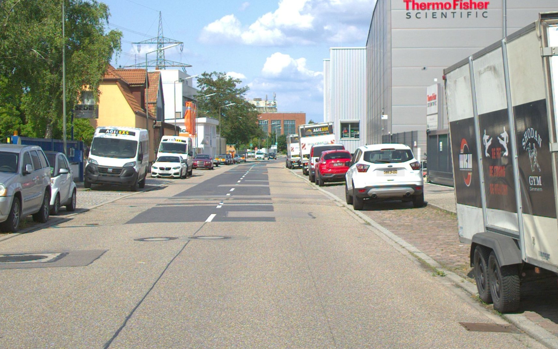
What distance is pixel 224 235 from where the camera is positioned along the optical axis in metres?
20.0

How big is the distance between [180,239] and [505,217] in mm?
8957

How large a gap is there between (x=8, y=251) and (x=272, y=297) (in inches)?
292

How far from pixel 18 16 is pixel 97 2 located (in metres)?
14.0

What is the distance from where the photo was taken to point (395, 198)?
2876 cm

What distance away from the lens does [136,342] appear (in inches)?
355

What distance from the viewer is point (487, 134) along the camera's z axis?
11.9 metres

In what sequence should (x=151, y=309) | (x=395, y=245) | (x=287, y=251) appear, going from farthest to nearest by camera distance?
(x=395, y=245), (x=287, y=251), (x=151, y=309)

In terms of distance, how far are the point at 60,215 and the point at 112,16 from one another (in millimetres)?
24887

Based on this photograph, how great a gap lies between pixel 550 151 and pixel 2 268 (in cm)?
848

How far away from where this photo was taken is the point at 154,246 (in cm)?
1802

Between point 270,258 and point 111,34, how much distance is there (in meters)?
35.1

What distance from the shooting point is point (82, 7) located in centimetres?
4870

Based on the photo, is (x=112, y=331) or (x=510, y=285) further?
(x=510, y=285)

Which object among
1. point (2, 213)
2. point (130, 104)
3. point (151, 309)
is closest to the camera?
point (151, 309)

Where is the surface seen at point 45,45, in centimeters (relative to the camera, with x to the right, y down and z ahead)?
(-856, -470, 4058)

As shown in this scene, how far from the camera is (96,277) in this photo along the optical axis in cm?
1390

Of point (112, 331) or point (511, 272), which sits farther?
point (511, 272)

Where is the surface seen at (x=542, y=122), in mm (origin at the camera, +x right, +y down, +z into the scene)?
(2227, -440, 9380)

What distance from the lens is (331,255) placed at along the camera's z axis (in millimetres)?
17008

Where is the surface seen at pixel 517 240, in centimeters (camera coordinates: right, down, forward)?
(234, 65, 1091)

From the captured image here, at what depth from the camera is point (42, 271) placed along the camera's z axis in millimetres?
14752
